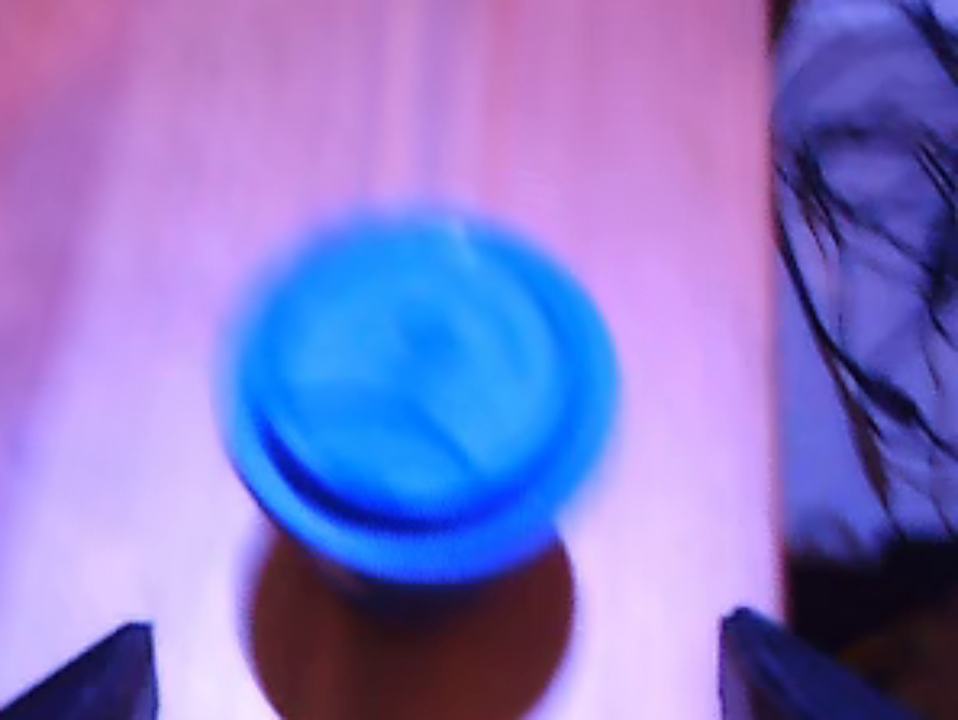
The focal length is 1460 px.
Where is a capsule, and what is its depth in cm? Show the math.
Pixel: (417, 401)
Edges: (251, 300), (580, 486)
Size in pixels = √((580 − 251)² + (486 − 300)²) = 378 px
Actual size ≈ 3.4 cm
Distance from the camera = focal length × actual size / size in pixels = 1460 × 3.4 / 378 = 13.1 cm
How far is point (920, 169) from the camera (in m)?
1.026
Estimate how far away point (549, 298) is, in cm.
13.4
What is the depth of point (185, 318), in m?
0.179
